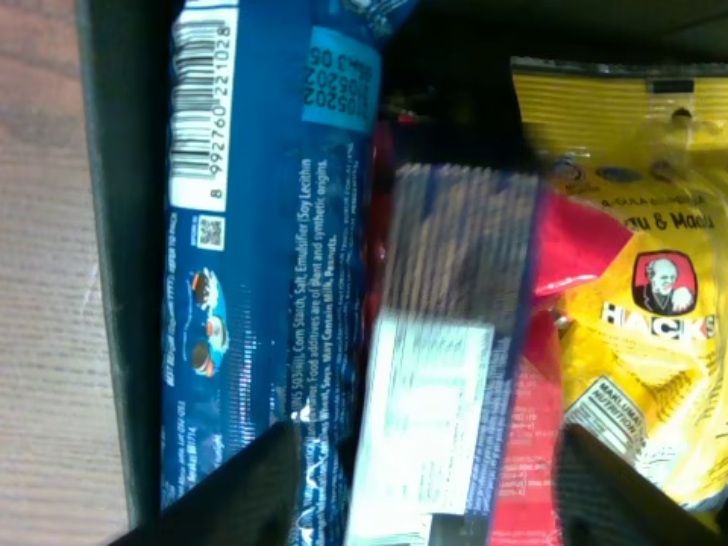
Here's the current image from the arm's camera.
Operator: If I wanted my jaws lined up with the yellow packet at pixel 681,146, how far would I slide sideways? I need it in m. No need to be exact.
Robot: 0.07 right
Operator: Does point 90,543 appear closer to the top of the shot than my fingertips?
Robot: no
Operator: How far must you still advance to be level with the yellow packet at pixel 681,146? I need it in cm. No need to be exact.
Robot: 7
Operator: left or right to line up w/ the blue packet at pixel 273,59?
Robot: left
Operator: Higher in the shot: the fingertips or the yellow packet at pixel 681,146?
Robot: the yellow packet at pixel 681,146
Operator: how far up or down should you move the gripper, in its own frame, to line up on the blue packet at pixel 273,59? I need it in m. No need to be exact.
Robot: 0.07 up
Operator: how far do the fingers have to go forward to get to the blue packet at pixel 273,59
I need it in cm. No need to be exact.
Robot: 2
